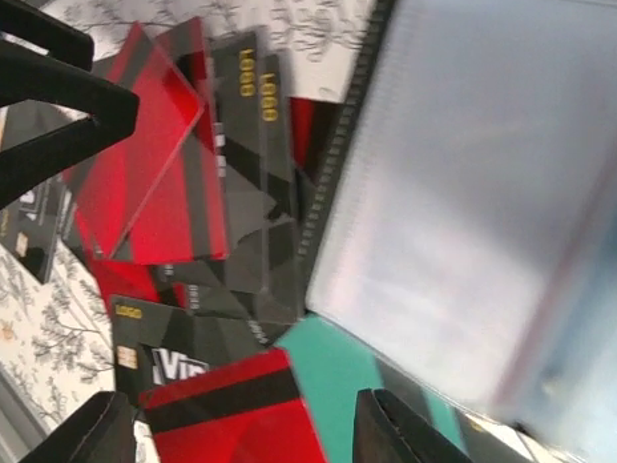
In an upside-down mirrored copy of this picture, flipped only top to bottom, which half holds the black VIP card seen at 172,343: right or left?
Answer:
left
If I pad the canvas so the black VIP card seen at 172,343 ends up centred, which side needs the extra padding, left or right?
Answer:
left
